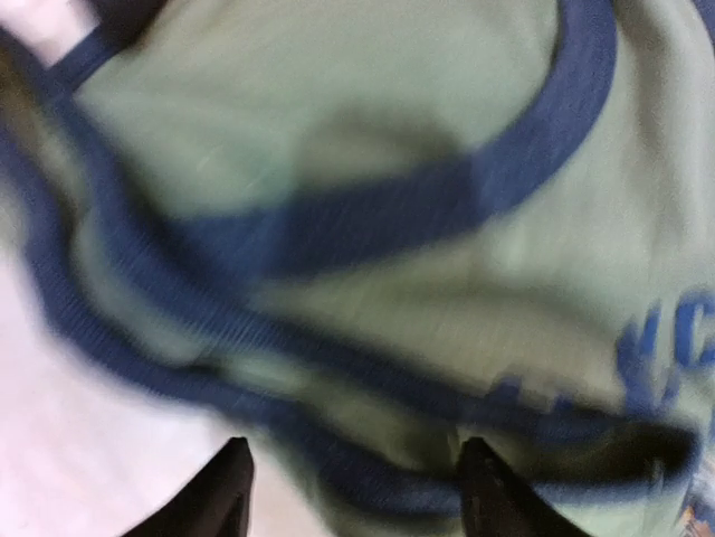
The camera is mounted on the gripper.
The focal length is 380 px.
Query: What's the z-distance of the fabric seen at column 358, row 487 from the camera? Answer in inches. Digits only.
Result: 4
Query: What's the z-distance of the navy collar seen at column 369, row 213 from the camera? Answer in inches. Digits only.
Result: 4
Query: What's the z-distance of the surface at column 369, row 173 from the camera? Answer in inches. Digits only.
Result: 3
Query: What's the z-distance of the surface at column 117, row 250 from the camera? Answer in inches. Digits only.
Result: 4
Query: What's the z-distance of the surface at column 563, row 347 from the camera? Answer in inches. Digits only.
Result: 4
